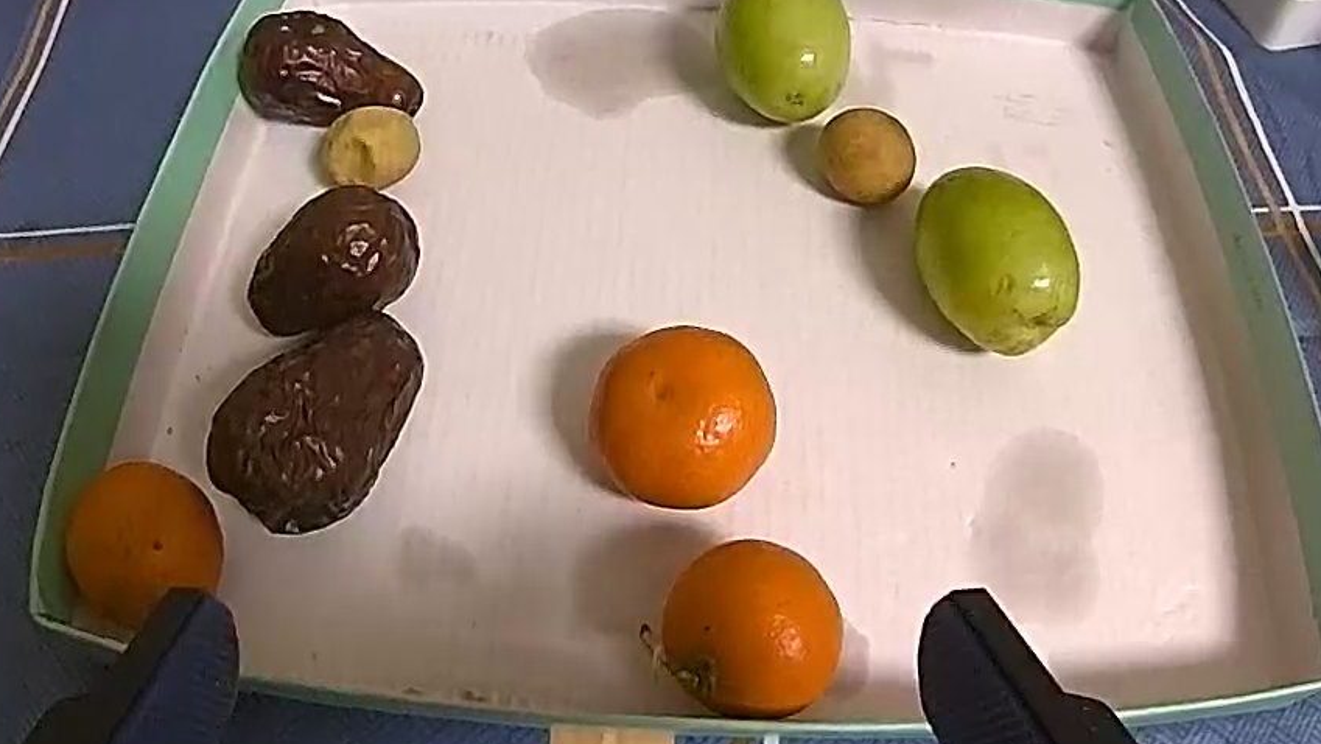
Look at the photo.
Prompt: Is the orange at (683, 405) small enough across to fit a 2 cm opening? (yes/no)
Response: no

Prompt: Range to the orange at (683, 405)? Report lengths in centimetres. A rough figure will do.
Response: 19 cm

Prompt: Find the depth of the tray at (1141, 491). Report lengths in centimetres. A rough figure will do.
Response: 20 cm

